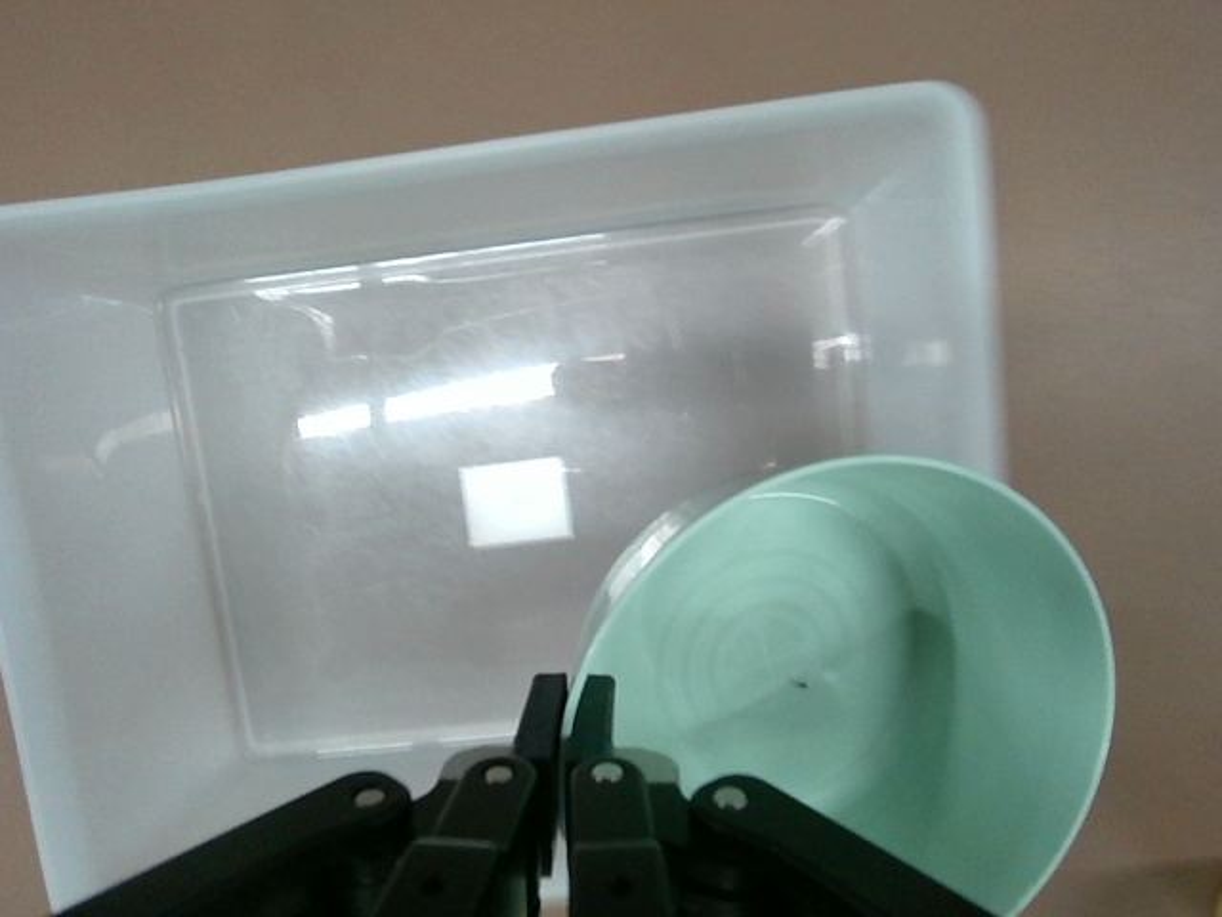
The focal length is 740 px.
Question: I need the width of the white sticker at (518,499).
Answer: 4.6 centimeters

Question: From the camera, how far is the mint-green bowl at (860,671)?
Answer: 19.3 centimeters

